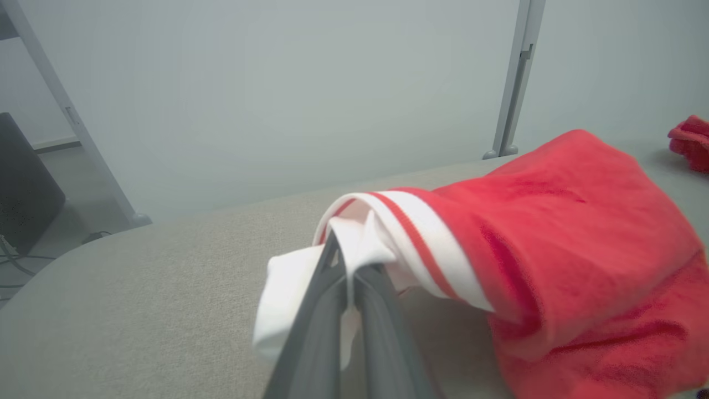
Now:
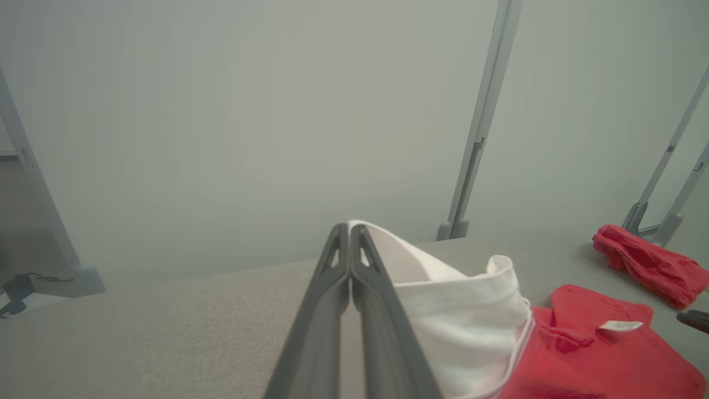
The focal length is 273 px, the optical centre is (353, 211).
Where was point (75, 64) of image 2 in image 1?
[94, 14]
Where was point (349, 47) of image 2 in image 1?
out of view
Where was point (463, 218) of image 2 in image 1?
[511, 145]
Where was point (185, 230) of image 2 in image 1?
[221, 175]
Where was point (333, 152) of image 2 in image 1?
[356, 79]
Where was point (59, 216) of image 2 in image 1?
[110, 170]
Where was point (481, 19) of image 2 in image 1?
out of view
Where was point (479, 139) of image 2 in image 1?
[527, 47]
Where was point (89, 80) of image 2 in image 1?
[109, 29]
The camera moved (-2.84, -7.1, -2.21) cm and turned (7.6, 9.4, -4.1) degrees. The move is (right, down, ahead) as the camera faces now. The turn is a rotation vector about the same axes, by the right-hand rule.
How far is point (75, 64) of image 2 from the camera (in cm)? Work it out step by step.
Same point in image 1: (94, 14)
Lens distortion: too large to triangulate
Depth ≈ 42.3 cm
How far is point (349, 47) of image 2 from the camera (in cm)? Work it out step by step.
Same point in image 1: out of view, so can't triangulate
Depth ≈ 54.6 cm
